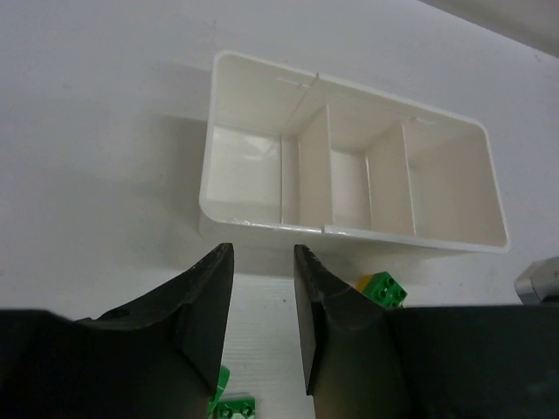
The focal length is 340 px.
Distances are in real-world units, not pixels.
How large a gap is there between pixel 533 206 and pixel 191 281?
1.875 ft

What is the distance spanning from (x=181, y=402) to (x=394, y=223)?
0.297 meters

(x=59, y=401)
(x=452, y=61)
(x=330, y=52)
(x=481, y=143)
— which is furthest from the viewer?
(x=452, y=61)

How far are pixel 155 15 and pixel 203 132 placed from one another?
0.143 meters

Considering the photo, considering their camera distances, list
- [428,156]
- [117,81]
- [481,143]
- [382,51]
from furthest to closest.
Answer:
[382,51]
[428,156]
[481,143]
[117,81]

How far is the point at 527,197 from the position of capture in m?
0.506

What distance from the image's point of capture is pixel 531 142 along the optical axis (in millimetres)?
552

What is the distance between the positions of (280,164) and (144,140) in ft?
0.440

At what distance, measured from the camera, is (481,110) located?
526 mm

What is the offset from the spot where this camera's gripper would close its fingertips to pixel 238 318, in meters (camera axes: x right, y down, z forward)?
(-0.032, 0.075, 0.150)

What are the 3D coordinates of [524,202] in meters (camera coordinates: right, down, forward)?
(0.359, -0.017, 0.499)

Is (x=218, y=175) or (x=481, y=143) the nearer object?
(x=218, y=175)

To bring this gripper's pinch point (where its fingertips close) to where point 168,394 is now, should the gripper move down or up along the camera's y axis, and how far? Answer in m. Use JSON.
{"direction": "down", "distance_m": 0.021}

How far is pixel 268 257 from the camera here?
32.6 centimetres

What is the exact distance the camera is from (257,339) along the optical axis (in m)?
0.300

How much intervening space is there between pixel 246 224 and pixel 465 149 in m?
0.275

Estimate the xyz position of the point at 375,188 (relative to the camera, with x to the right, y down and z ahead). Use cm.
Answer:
(10.3, -2.9, 37.7)

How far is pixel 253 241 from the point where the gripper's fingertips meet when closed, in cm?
14.4

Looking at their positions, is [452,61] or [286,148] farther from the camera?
[452,61]

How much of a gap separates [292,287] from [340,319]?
0.866 feet

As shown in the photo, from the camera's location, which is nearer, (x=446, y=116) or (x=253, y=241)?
(x=253, y=241)

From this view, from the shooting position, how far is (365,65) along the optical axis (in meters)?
0.456

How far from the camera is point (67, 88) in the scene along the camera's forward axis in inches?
11.89

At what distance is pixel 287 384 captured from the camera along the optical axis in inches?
11.75

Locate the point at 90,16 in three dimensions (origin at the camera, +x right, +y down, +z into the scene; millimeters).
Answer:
(-187, -194, 330)

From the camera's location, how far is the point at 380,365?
0.150ft

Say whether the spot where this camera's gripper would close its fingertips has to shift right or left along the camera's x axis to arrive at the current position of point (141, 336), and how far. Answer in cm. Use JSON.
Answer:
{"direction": "left", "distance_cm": 1.7}
